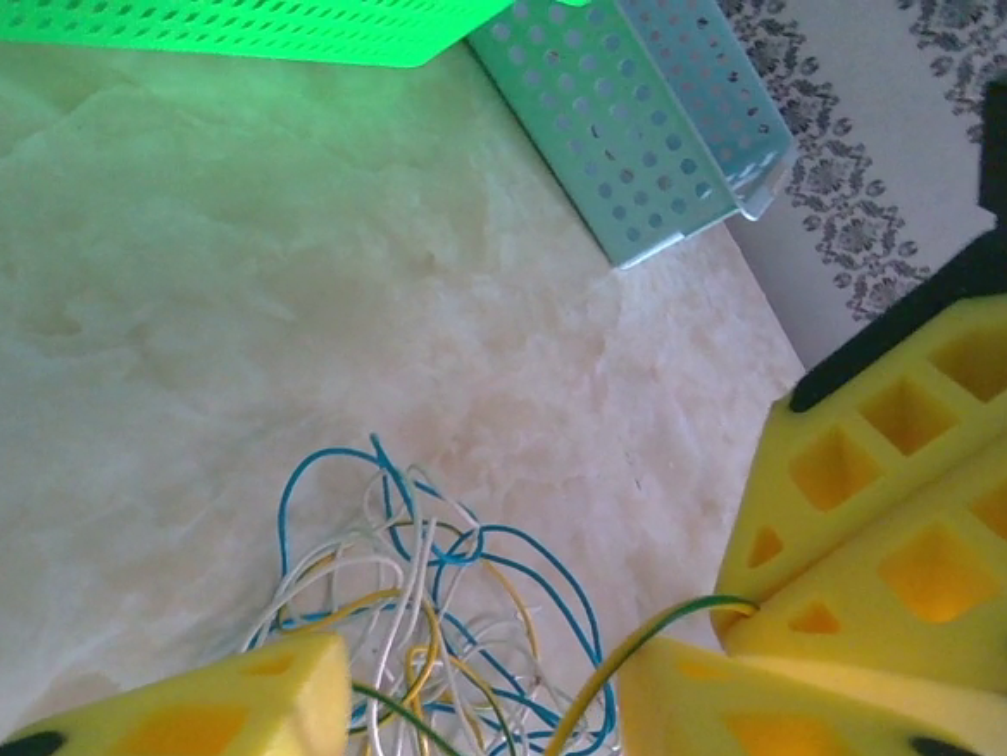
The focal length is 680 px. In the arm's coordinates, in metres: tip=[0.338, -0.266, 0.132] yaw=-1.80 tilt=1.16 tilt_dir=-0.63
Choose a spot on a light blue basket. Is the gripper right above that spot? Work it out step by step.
Light blue basket: at (640, 99)
Going straight down, the gripper lands at: (170, 735)
Offset right in the image ≈ 0.136 m
Offset up in the image ≈ 0.308 m
Image right, in the arm's axes = (cos(yaw), sin(yaw)) = (cos(-1.80), sin(-1.80)) = (-0.227, -0.974)
Image up, in the arm's axes = (-sin(yaw), cos(yaw)) = (0.974, -0.227)
Move = offset right * image right + offset up * image up = 0.136 * (-0.227, -0.974) + 0.308 * (0.974, -0.227) = (0.269, -0.202) m
Target = tip + move = (0.338, -0.266) + (0.269, -0.202) = (0.607, -0.468) m
Length of the move = sqrt(0.269^2 + (-0.202)^2) = 0.336 m
Lined up (within 0.02 m)? 0.336 >= 0.02, so no
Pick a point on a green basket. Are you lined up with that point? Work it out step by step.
Green basket: at (373, 33)
Going straight down, the gripper lands at: (170, 735)
Offset right in the image ≈ 0.000 m
Offset up in the image ≈ 0.256 m
Image right, in the arm's axes = (cos(yaw), sin(yaw)) = (cos(-1.80), sin(-1.80)) = (-0.227, -0.974)
Image up, in the arm's axes = (-sin(yaw), cos(yaw)) = (0.974, -0.227)
Move = offset right * image right + offset up * image up = 0.000 * (-0.227, -0.974) + 0.256 * (0.974, -0.227) = (0.249, -0.058) m
Target = tip + move = (0.338, -0.266) + (0.249, -0.058) = (0.587, -0.324) m
Length of the move = sqrt(0.249^2 + (-0.058)^2) = 0.256 m
Lined up (within 0.02 m)? 0.256 >= 0.02, so no
